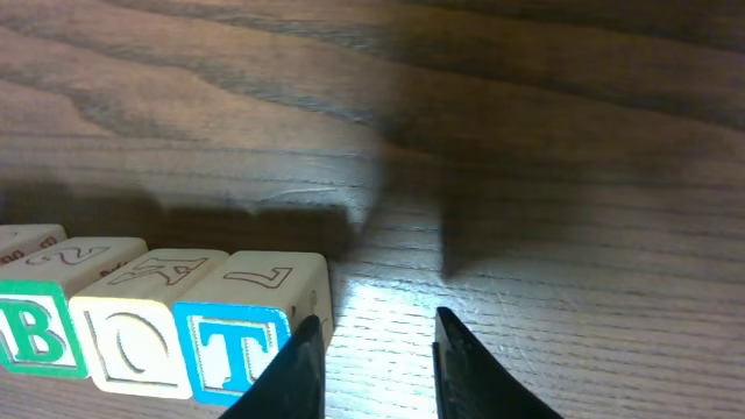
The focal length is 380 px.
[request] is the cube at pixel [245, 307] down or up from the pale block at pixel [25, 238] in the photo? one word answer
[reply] down
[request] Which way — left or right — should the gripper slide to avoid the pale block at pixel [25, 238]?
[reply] right
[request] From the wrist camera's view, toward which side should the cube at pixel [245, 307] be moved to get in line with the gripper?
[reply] right
